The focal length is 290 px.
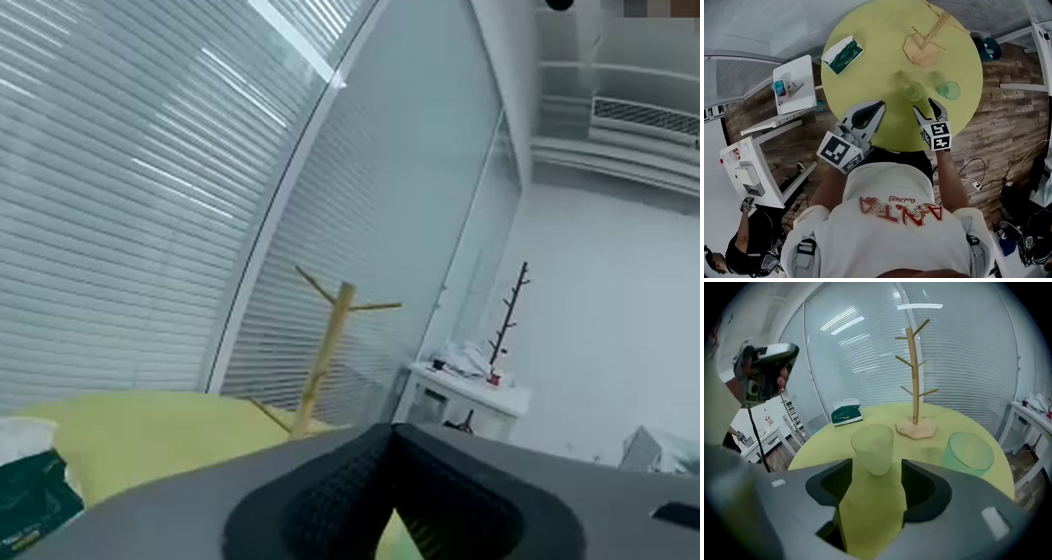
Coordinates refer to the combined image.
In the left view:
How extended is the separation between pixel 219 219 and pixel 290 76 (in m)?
0.347

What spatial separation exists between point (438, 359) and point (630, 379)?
1.753 meters

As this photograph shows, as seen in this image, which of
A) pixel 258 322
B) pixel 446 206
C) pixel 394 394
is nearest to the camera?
pixel 258 322

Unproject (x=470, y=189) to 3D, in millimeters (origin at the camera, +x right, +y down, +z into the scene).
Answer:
(611, -475, 1399)

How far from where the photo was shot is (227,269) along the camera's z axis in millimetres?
633

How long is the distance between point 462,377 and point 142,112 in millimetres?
1586

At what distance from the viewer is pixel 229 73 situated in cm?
48.9

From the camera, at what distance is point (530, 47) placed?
1.520m

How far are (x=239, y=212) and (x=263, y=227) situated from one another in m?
0.060

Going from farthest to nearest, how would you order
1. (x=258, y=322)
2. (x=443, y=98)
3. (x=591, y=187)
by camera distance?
1. (x=591, y=187)
2. (x=443, y=98)
3. (x=258, y=322)

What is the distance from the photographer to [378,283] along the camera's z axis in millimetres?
1037

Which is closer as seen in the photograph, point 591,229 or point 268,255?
point 268,255

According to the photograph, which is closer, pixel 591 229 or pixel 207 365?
pixel 207 365

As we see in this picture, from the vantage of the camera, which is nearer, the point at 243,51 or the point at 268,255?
the point at 243,51

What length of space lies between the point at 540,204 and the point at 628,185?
866 mm

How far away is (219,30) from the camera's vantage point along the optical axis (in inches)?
17.25

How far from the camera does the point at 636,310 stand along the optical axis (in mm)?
1708

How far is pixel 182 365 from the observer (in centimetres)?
60.5

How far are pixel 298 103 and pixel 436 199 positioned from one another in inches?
29.30

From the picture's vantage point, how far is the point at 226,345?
633 mm

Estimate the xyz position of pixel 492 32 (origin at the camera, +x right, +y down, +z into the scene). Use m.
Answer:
(0.650, -1.221, 1.083)

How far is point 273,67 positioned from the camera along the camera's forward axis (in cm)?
54.4

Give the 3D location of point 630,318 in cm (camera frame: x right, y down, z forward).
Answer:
(221.6, 30.7, 172.4)
